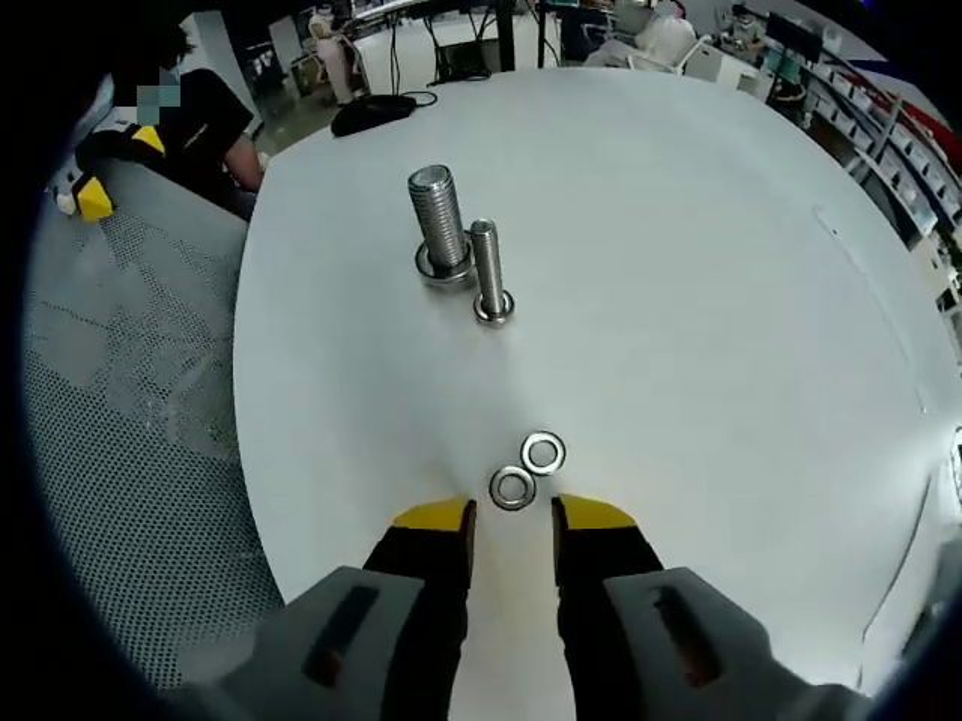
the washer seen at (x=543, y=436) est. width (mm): 20
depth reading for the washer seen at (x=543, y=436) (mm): 137
